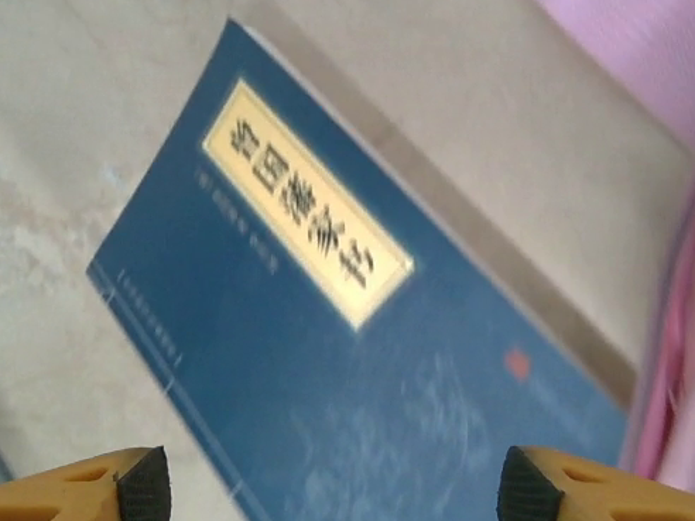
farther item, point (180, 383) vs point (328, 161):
point (180, 383)
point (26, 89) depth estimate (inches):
10.9
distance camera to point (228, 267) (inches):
8.0
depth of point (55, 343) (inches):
10.6
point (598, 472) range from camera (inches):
3.2
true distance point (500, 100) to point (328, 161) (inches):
2.3
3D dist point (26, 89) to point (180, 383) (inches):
7.0
